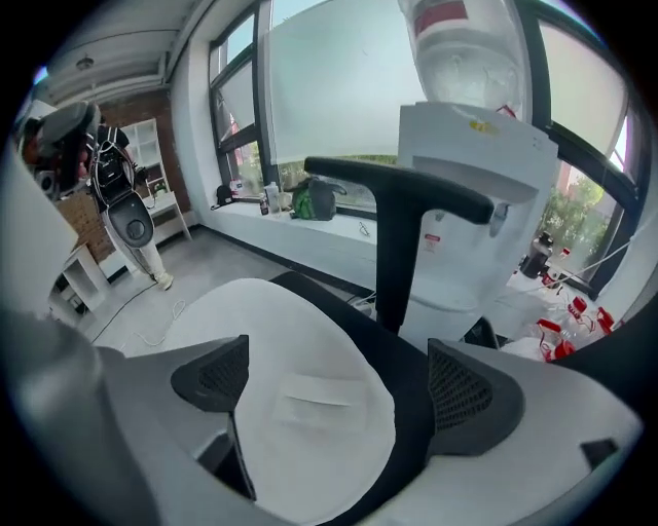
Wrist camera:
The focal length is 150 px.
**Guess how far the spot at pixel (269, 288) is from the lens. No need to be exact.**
around 11 inches

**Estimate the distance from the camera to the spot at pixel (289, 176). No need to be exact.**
around 48 inches

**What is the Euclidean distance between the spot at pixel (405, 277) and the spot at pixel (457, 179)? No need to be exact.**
around 8 inches

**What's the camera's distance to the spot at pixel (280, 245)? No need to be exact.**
around 44 inches

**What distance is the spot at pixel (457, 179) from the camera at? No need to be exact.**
around 8 inches

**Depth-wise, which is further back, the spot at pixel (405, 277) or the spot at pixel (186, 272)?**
the spot at pixel (186, 272)

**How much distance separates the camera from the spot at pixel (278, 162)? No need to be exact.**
around 46 inches

